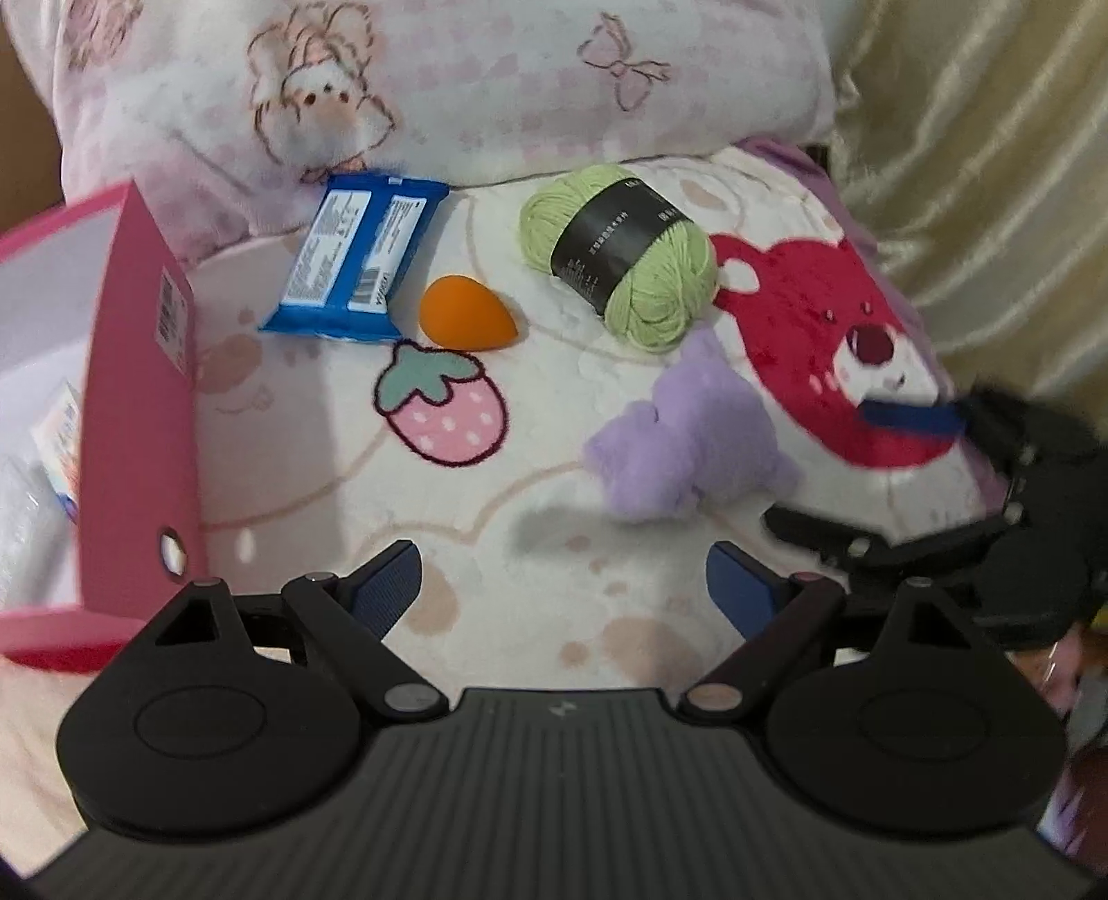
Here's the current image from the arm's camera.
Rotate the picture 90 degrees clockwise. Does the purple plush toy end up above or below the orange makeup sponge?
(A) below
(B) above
A
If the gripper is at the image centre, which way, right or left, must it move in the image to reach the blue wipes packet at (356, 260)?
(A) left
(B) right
A
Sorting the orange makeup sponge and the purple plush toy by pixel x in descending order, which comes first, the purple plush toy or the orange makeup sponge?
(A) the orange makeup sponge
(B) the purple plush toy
B
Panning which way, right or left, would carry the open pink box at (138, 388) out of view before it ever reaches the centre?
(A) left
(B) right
B
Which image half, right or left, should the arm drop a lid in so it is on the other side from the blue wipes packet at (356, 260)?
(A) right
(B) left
A
